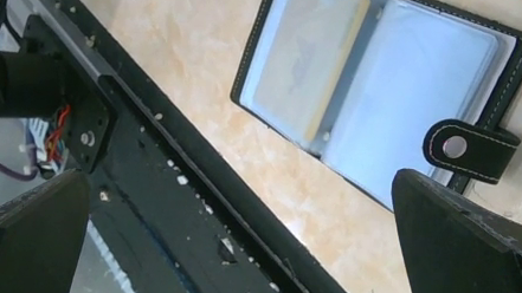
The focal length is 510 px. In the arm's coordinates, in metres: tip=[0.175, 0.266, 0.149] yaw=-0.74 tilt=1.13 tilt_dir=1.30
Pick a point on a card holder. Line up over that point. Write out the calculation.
Card holder: pixel (379, 99)
Spot straight below the gripper: (436, 166)
Error right in the image ≈ -0.025 m
Error up in the image ≈ 0.033 m
Image right, in the arm's axes = (cos(yaw), sin(yaw)) = (cos(-0.74), sin(-0.74)) = (0.738, -0.674)
Image up, in the arm's axes = (-sin(yaw), cos(yaw)) = (0.674, 0.738)
Move = error right × image right + error up × image up = -0.025 × (0.738, -0.674) + 0.033 × (0.674, 0.738) = (0.004, 0.041) m
Target = tip + move = (0.175, 0.266) + (0.004, 0.041) = (0.179, 0.307) m
Length of the move = √(0.004² + 0.041²) = 0.041 m
Already lined up (within 0.02 m)? 0.041 ≥ 0.02, so no
